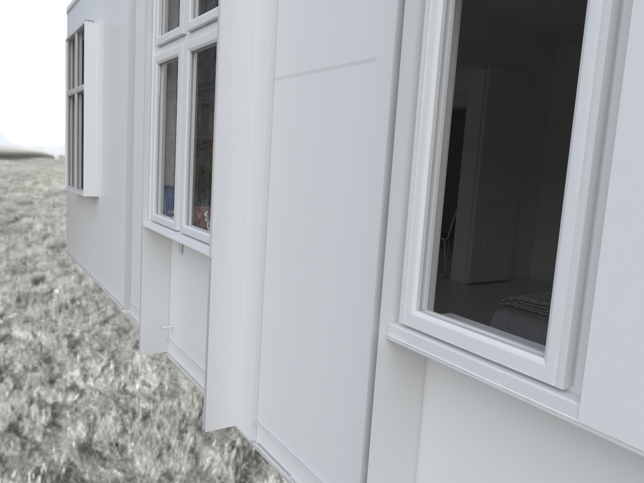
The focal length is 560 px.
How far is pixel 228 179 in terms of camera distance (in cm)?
237

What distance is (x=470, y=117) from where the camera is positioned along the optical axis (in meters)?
6.06

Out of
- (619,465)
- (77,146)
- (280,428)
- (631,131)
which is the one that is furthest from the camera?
(77,146)

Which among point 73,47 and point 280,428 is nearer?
point 280,428

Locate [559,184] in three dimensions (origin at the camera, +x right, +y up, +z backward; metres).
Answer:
(2.74, 0.63, -6.43)

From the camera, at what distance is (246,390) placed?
8.06 ft

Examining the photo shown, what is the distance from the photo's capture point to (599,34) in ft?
3.16

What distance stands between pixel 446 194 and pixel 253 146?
8.11 m

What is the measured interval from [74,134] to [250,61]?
4242 millimetres

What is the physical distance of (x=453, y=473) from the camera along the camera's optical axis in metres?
1.46

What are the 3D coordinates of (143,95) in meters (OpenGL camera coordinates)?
(-1.23, 0.99, -3.83)

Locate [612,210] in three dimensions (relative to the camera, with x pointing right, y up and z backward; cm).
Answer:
(49, 5, -93)

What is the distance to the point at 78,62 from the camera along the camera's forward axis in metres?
5.33

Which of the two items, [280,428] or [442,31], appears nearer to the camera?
[442,31]

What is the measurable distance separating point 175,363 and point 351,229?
192 centimetres

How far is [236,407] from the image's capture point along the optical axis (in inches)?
100

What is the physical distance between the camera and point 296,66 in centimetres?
209

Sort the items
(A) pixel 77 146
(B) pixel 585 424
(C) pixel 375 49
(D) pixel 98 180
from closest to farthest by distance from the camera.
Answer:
(B) pixel 585 424 < (C) pixel 375 49 < (D) pixel 98 180 < (A) pixel 77 146

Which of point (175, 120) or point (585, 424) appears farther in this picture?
point (175, 120)

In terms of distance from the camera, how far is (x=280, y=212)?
2.22 m

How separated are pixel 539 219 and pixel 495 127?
1.39 meters

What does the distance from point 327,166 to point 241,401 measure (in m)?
1.20

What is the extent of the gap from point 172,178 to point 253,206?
32.2 inches
